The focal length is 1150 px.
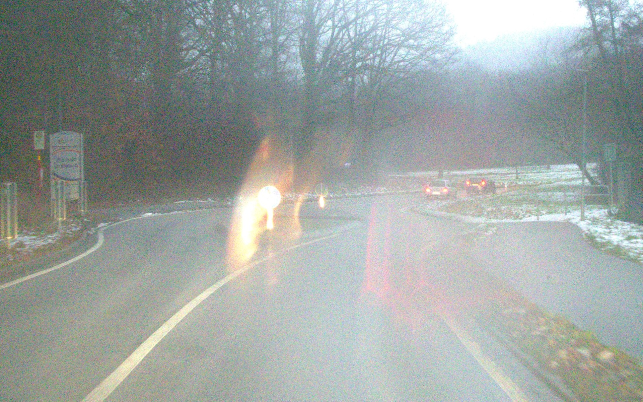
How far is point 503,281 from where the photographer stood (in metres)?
15.6

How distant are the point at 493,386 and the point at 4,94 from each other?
30.3m

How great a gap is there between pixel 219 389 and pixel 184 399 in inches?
14.3

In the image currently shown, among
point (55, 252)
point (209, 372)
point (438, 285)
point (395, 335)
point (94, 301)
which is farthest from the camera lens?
point (55, 252)

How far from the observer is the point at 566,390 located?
27.3 ft

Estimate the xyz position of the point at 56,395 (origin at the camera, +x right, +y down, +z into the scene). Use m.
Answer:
(-1.90, 1.42, 8.28)

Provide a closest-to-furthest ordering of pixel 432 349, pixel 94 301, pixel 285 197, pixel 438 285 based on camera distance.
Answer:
pixel 432 349 → pixel 94 301 → pixel 438 285 → pixel 285 197

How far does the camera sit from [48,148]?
42.3 meters

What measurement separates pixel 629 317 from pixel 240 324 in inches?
160

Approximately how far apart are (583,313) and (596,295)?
10.8ft

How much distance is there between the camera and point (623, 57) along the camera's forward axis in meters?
58.6

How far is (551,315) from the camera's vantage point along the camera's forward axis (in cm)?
1133

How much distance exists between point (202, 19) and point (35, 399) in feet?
107

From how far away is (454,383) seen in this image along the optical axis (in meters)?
8.65

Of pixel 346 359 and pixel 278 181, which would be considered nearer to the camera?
pixel 346 359

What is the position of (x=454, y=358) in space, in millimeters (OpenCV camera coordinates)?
(1160, 1373, 9837)

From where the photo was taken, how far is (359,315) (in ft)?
42.5

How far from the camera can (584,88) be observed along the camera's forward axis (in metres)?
59.2

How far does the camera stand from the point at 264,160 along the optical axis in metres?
30.2

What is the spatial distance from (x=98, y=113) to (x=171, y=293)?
38340mm

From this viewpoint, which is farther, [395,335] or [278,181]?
[278,181]

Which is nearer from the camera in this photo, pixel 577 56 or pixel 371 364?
pixel 371 364

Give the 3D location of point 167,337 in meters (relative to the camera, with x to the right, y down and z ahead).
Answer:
(-1.46, 1.35, 11.05)
